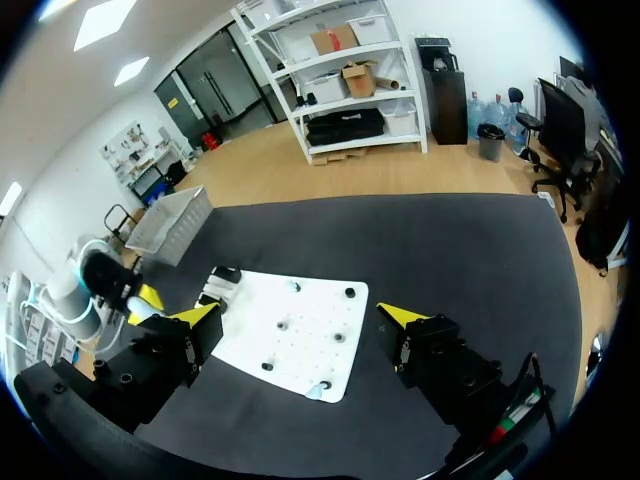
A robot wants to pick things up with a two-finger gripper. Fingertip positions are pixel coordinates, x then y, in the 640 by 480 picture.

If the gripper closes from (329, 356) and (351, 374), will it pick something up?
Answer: No

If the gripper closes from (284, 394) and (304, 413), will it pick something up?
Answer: No

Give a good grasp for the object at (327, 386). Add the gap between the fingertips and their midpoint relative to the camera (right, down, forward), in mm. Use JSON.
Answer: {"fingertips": [[309, 370], [329, 410]], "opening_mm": 58, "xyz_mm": [14, 180, 193]}

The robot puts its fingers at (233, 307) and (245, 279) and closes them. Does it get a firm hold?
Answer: No

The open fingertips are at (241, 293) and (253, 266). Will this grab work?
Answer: No

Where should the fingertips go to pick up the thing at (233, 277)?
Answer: [[216, 278], [248, 275]]

